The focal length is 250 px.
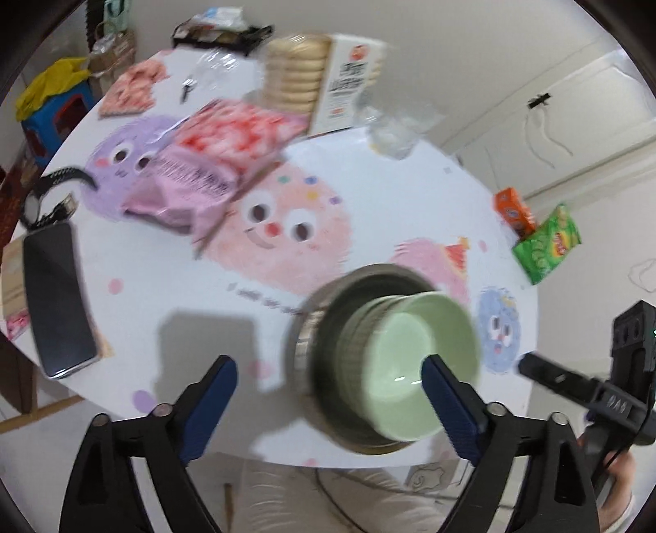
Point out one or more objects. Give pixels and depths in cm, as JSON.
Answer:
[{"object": "green bowls", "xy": [414, 361], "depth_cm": 21.8}, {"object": "metal bowl", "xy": [324, 328], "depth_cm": 21.2}, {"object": "table", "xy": [172, 295], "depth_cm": 21.1}]

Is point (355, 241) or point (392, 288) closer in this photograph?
point (392, 288)

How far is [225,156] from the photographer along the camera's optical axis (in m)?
0.180

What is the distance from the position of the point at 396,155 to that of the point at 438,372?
364mm

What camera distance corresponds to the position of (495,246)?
434 millimetres

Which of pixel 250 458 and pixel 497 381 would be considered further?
pixel 497 381

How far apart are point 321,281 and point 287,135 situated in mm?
159

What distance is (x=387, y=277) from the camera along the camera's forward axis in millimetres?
245

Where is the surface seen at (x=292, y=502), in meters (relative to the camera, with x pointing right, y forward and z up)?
(-0.059, 0.293, -0.345)

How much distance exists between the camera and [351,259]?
29.2 cm

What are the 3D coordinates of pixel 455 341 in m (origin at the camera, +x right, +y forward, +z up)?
(0.119, 0.213, -0.050)

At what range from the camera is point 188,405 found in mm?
70

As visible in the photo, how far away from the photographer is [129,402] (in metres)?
0.171

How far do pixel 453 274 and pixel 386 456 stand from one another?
28.1 centimetres

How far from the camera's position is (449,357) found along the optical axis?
21.8cm

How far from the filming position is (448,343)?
21.7 centimetres

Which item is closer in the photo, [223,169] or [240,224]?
[223,169]

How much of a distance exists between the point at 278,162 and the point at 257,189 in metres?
0.049
